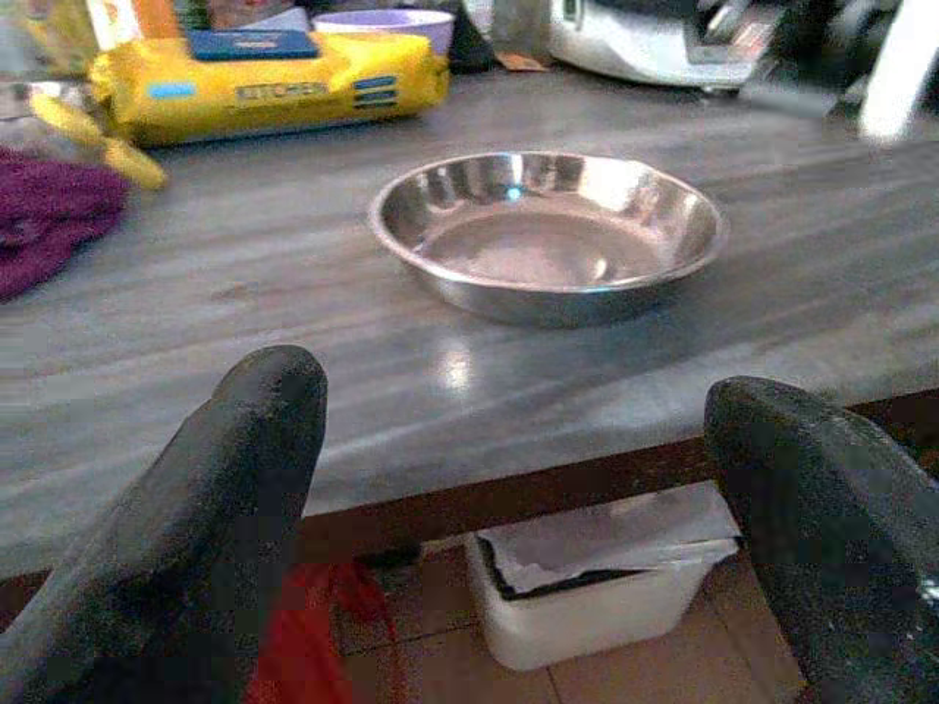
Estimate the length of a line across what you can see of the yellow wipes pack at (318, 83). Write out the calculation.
Actual size ~ 24.9 cm
Edges: (93, 95), (448, 77)
Size in the image = sqrt((448 - 93)**2 + (95 - 77)**2) = 355 px
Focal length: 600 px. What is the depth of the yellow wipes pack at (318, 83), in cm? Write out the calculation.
Distance from the camera = focal length * actual size / size in the image = 600 * 24.9 / 355 = 42.1 cm
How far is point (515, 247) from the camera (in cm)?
26.9
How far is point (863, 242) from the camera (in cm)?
27.2
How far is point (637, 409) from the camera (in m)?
0.19
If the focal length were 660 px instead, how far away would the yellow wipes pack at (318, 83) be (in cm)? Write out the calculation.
Distance from the camera = focal length * actual size / size in the image = 660 * 24.9 / 355 = 46.3 cm
